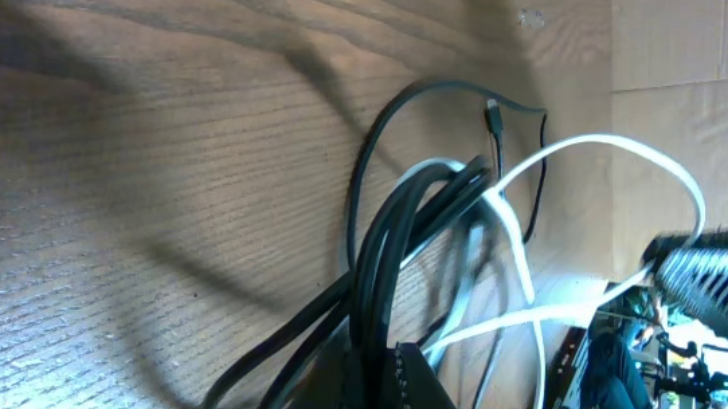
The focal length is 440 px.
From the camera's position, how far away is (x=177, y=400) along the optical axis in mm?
155

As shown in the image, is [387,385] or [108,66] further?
[108,66]

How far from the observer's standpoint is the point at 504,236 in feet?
1.346

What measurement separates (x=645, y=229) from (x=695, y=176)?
0.139m

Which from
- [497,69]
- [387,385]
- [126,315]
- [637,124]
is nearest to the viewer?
[387,385]

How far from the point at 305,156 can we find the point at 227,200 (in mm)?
46

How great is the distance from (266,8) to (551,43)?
436 millimetres

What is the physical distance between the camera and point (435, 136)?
0.975 ft

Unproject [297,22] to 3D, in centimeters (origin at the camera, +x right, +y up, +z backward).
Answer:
(-2.9, 8.1, -19.6)

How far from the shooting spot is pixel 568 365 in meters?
0.560

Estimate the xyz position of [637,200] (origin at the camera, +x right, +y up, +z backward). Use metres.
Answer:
(0.563, 0.008, -0.879)

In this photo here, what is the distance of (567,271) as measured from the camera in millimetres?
612

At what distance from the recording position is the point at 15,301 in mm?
118

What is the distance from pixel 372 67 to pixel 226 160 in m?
0.108

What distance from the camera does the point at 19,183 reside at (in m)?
0.118

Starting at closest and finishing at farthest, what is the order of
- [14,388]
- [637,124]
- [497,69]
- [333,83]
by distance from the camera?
1. [14,388]
2. [333,83]
3. [497,69]
4. [637,124]

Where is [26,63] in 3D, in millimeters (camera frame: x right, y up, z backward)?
(-91, 38, -119)

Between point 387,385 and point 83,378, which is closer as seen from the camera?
point 387,385

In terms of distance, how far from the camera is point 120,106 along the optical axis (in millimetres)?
138

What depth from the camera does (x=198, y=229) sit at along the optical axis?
0.524 feet

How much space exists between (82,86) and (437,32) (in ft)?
0.744

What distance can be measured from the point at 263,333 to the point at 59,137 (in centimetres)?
10.5

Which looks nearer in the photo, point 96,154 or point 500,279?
point 96,154
